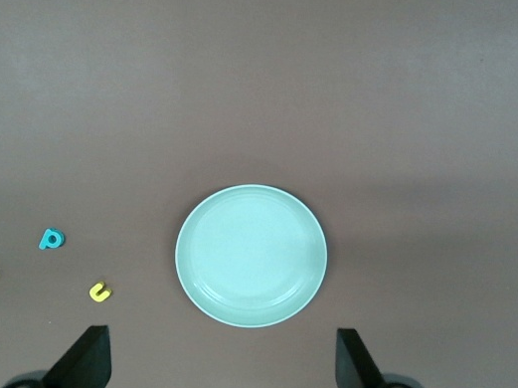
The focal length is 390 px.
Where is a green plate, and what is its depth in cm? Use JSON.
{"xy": [252, 254], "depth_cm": 52.2}
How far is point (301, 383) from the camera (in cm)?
56.9
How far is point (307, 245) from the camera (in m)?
0.515
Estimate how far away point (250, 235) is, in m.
0.517
